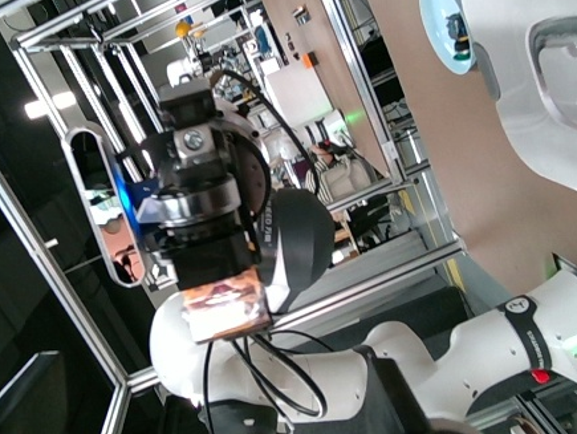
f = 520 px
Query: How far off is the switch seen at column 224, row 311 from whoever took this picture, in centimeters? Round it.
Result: 22 cm
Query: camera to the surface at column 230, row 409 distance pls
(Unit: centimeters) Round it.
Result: 73 cm
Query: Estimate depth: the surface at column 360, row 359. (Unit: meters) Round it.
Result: 0.92 m
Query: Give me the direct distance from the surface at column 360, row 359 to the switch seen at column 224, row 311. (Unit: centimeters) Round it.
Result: 75 cm
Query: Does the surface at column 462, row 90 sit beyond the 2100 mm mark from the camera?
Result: no
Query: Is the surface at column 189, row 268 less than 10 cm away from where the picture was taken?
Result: no
